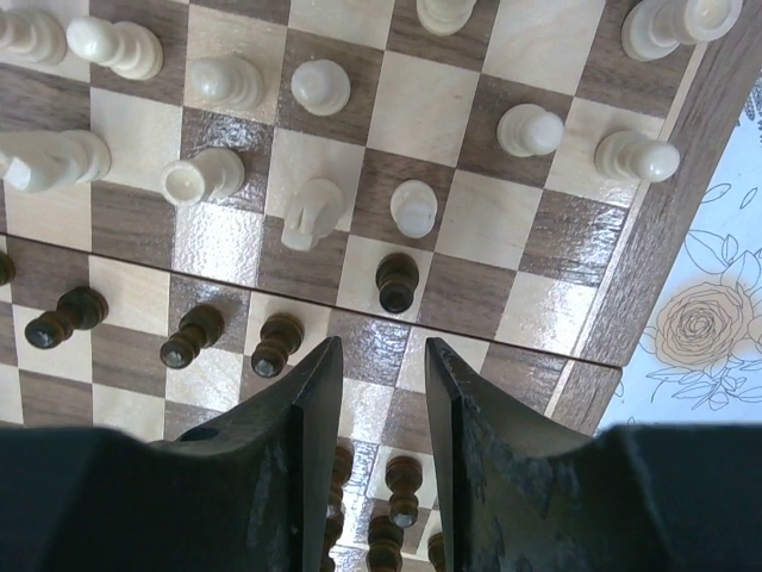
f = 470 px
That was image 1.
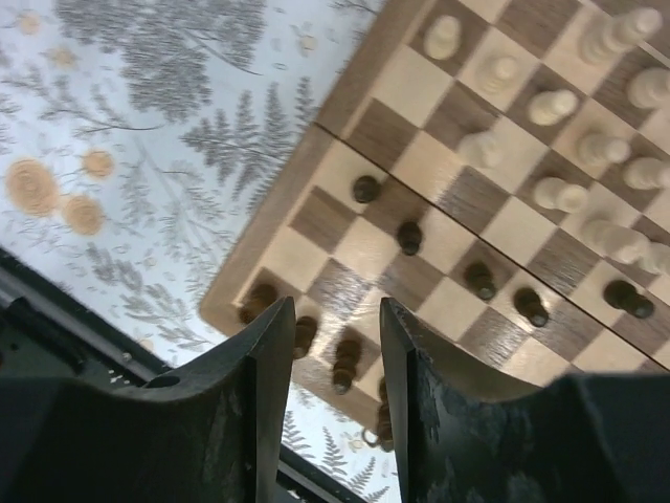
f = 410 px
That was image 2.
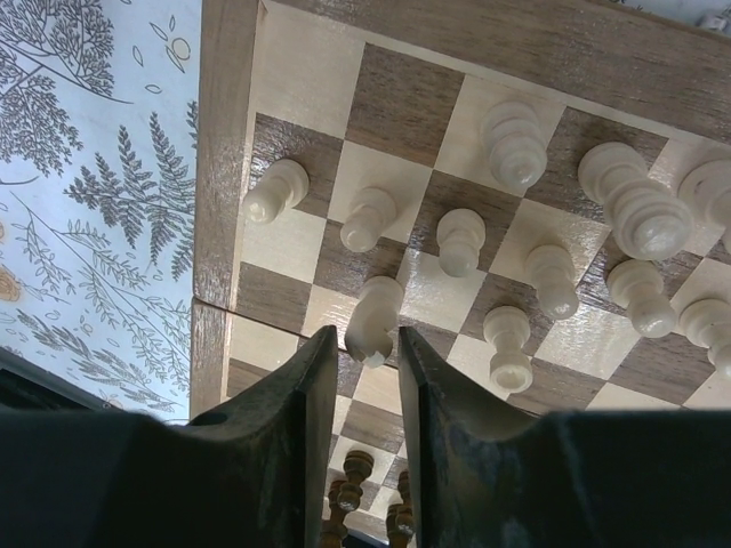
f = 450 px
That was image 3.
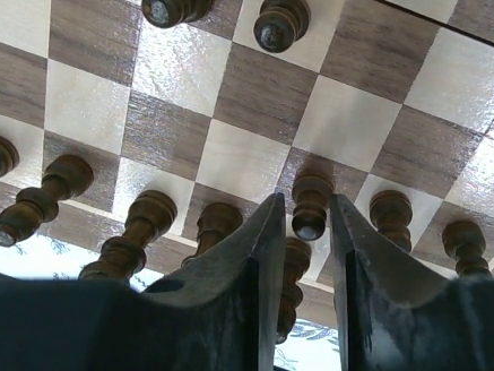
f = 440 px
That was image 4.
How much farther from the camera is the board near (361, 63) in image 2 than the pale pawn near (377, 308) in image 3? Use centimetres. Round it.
6
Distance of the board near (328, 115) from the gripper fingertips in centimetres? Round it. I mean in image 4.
3
